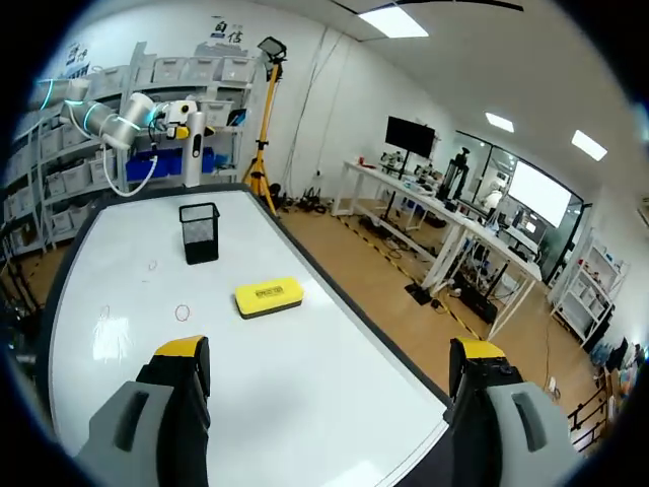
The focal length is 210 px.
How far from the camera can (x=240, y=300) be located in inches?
11.70

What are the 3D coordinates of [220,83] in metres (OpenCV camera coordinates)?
(-0.900, -1.356, 1.200)

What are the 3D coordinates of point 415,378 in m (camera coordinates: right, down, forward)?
(0.133, 0.202, 0.267)

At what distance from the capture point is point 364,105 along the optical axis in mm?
2675

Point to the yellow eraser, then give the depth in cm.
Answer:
(270, 295), 32.1 cm

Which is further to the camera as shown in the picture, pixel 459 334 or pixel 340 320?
pixel 459 334

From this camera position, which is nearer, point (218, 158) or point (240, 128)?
point (240, 128)

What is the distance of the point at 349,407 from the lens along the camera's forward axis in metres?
0.22

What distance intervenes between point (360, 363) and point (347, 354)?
2.4 centimetres

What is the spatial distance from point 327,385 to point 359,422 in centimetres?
6.9

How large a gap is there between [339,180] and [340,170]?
14.9cm

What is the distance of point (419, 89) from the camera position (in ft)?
9.94

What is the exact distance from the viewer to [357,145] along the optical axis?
3043mm

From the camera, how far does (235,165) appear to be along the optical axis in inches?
72.00

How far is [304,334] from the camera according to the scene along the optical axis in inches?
12.07

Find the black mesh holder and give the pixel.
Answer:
(199, 233)

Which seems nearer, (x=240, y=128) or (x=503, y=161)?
(x=240, y=128)

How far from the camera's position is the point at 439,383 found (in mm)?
1020

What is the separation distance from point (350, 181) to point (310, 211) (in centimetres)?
105.3
